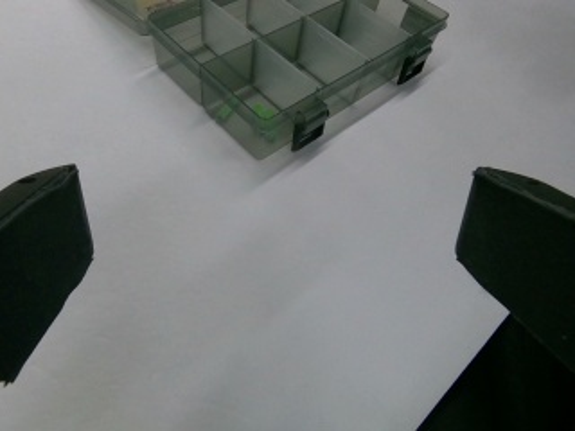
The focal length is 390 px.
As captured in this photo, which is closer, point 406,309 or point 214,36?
point 406,309

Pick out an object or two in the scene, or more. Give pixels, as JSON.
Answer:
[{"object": "box", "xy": [293, 63]}]

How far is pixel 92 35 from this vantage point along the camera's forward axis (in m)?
0.312

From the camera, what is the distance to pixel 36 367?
177 mm

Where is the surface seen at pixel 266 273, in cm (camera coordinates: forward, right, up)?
(22.2, -1.2, -3.3)

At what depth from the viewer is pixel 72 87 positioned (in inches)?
10.92

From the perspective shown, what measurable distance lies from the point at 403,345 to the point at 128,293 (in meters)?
0.150

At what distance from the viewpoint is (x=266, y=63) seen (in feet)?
0.900

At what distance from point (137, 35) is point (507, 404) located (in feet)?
1.187

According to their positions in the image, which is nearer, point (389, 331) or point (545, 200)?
point (545, 200)

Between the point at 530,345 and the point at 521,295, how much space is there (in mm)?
178

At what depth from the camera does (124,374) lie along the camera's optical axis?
0.598 feet

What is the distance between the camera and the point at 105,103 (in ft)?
0.897

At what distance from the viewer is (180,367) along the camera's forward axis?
188mm

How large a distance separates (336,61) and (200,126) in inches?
4.41

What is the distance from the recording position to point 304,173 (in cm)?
26.5

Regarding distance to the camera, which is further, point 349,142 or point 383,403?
point 349,142

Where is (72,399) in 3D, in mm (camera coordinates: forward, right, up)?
(173, -100, -86)
